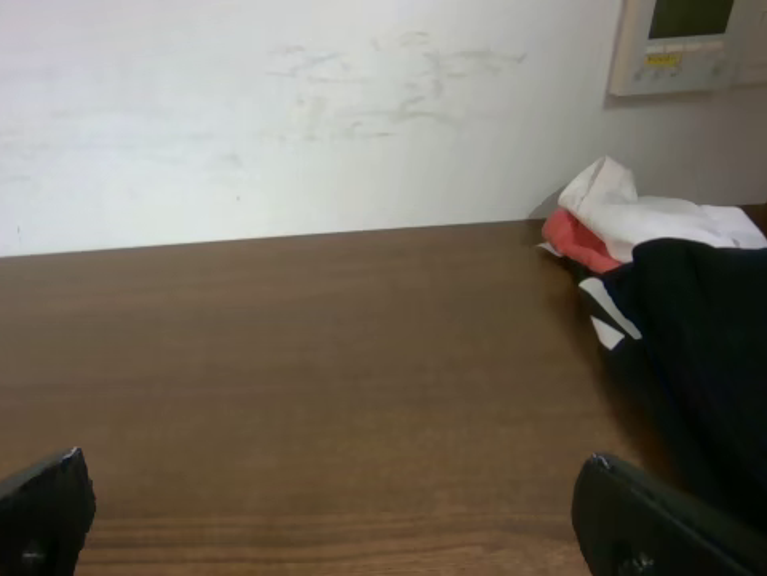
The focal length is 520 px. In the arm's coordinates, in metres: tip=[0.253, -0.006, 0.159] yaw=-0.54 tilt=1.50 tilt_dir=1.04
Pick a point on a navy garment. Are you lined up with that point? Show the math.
Navy garment: pixel (737, 312)
Spot straight below the gripper: below the image
Error right in the image: about 0.267 m
Error up in the image: about 0.235 m
Image right, in the arm's axes = (cos(yaw), sin(yaw)) = (cos(-0.54), sin(-0.54)) = (0.858, -0.514)
Image up, in the arm's axes = (-sin(yaw), cos(yaw)) = (0.514, 0.858)
Move = error right * image right + error up * image up = 0.267 * (0.858, -0.514) + 0.235 * (0.514, 0.858) = (0.350, 0.064) m
New position = tip + move = (0.253, -0.006) + (0.350, 0.064) = (0.603, 0.058) m
Length of the move = sqrt(0.350^2 + 0.064^2) = 0.356 m
Lined up (within 0.02 m)? 0.356 >= 0.02, so no
